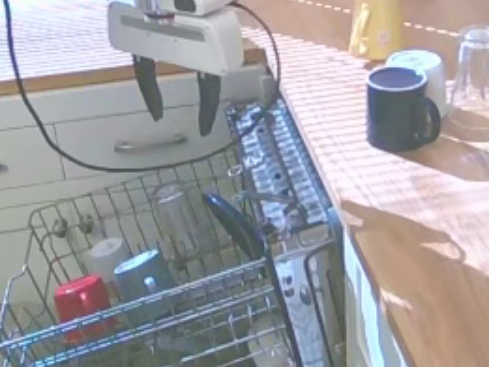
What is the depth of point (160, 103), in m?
1.00
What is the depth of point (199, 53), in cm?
88.9
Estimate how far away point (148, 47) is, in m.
0.94
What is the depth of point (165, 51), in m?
0.92
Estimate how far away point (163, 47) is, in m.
0.92
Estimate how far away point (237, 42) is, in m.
0.89
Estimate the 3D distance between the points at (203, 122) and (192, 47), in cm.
10.6
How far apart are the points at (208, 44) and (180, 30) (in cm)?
4.6
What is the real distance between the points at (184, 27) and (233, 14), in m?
0.06
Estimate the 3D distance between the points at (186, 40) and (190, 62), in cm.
2.9
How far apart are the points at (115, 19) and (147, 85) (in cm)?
9.6
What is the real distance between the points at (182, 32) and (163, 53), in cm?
4.6
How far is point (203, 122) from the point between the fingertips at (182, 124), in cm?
5.2
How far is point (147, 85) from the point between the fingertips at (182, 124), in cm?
7.0
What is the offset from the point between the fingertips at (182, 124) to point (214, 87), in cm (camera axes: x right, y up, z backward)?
4.8, 5.1, 5.1
